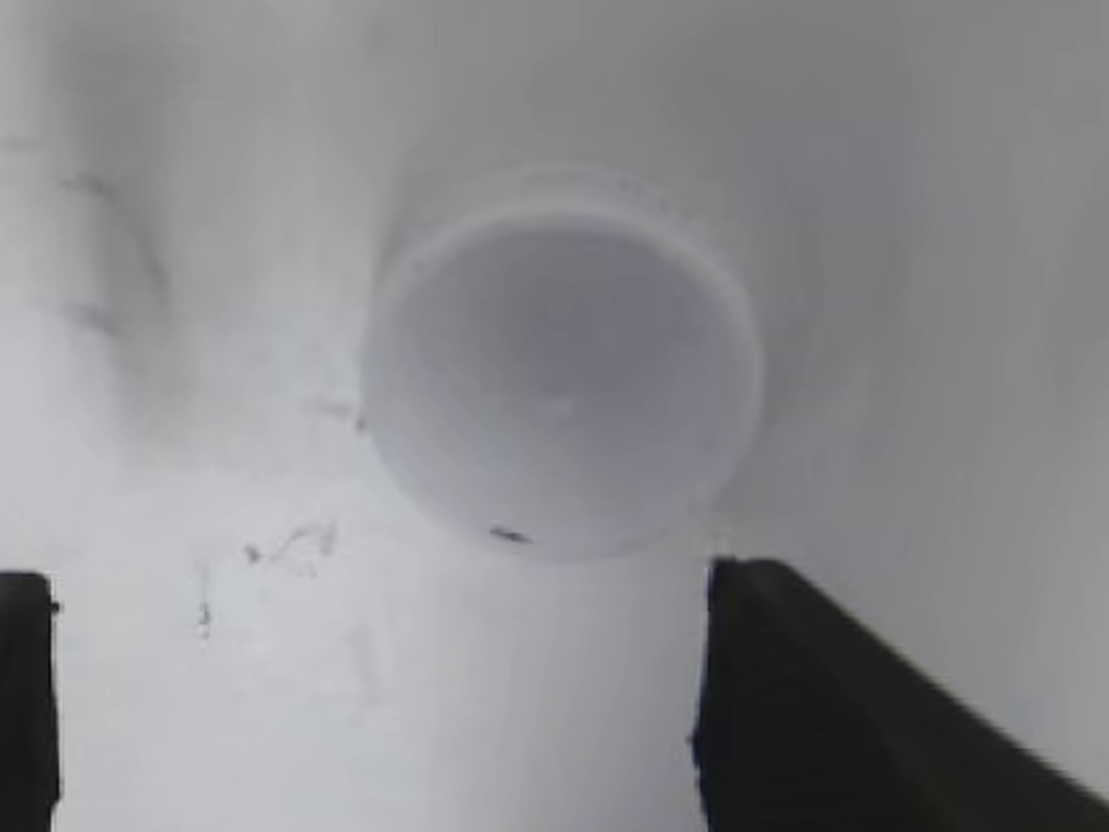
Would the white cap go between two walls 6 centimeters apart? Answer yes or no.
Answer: yes
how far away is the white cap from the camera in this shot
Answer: 12.8 centimeters
